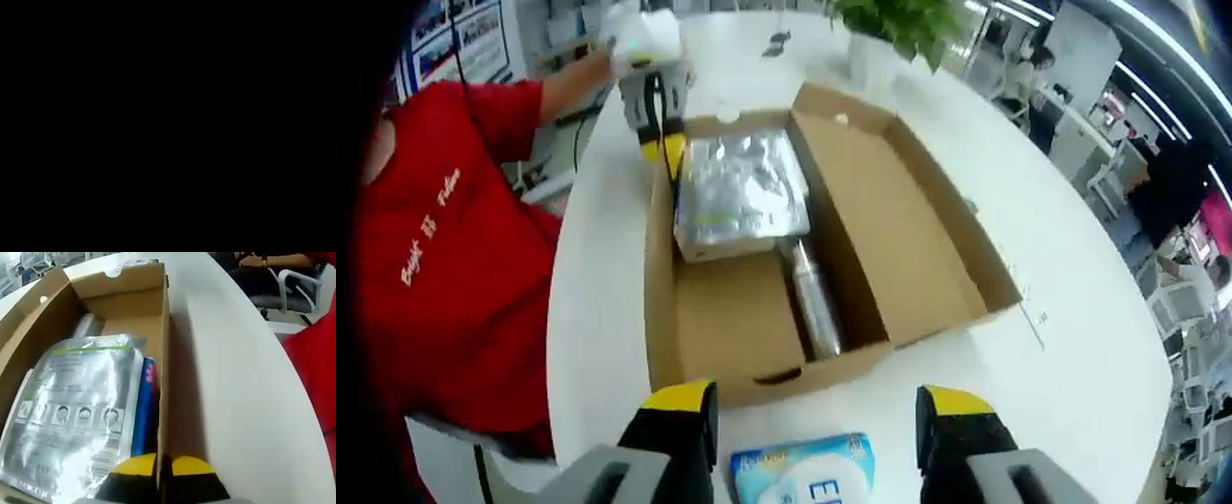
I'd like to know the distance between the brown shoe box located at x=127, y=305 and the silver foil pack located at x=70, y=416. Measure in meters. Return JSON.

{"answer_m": 0.210}

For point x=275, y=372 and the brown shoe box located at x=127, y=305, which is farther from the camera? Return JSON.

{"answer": "brown shoe box located at x=127, y=305"}

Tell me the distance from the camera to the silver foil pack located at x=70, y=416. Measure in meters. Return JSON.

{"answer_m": 0.128}

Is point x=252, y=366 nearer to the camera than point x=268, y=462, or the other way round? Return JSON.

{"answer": "point x=268, y=462"}

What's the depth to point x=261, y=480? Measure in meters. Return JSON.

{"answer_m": 0.143}

